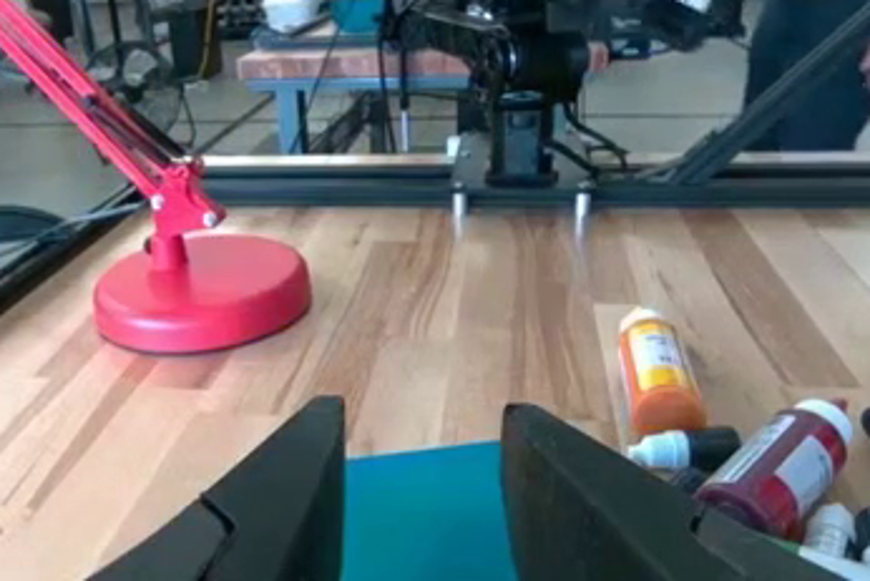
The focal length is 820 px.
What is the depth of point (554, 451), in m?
0.088
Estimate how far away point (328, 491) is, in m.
0.081
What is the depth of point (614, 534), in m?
0.072
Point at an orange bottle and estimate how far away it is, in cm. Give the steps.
Pixel: (665, 393)
Opposite edges: (625, 375), (687, 365)
Apparent size = sqrt((687 - 625)^2 + (375 - 365)^2) = 63 px
Actual size: about 2.9 cm
Depth = focal length * actual size / apparent size = 820 * 2.9 / 63 = 37.7 cm
